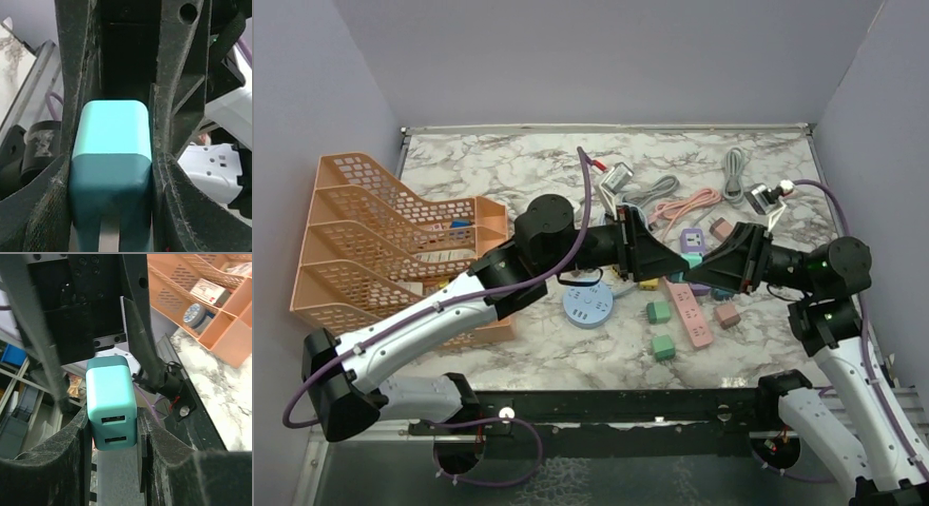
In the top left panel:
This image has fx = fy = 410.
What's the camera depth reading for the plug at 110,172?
Approximately 5.0 in.
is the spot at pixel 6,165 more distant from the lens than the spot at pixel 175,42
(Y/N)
Y.
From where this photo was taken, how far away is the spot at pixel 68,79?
Approximately 6.8 in.
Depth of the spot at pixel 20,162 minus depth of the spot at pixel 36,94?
Approximately -6.7 in.
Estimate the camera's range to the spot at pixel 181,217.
Approximately 3.5 in.
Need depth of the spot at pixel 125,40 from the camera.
Approximately 7.5 in.
